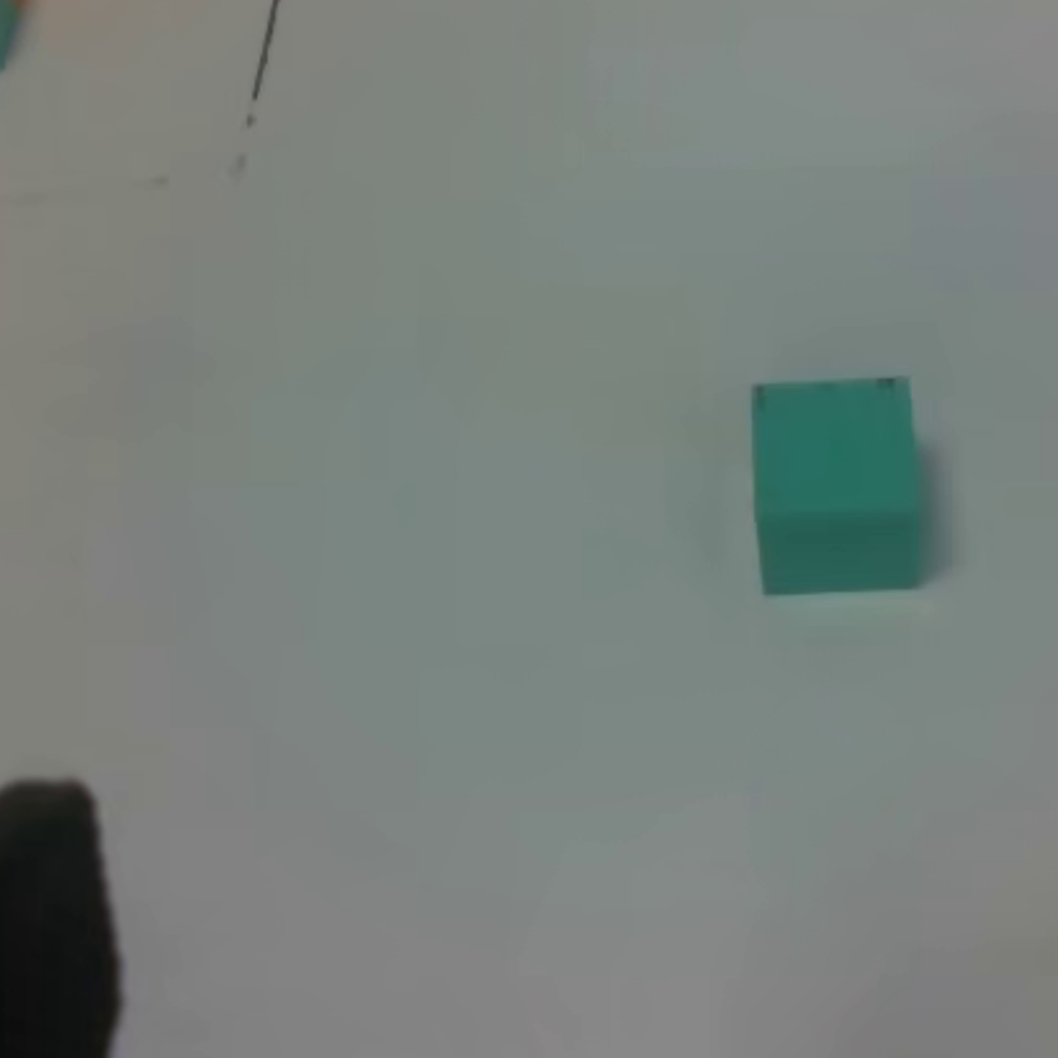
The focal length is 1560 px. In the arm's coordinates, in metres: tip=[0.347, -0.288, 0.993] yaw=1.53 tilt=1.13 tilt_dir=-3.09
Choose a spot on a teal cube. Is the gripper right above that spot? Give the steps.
Teal cube: at (837, 482)
Spot straight below the gripper: below the picture
Offset right in the picture: about 0.032 m
Offset up in the picture: about 0.187 m
Picture right, in the arm's axes = (cos(yaw), sin(yaw)) = (cos(1.53), sin(1.53)) = (0.041, 0.999)
Picture up, in the arm's axes = (-sin(yaw), cos(yaw)) = (-0.999, 0.041)
Move = offset right * picture right + offset up * picture up = 0.032 * (0.041, 0.999) + 0.187 * (-0.999, 0.041) = (-0.186, 0.040) m
Goal = tip + move = (0.347, -0.288) + (-0.186, 0.040) = (0.161, -0.248) m
Length of the move = sqrt((-0.186)^2 + 0.040^2) = 0.190 m
Lined up (within 0.02 m)? 0.190 >= 0.02, so no
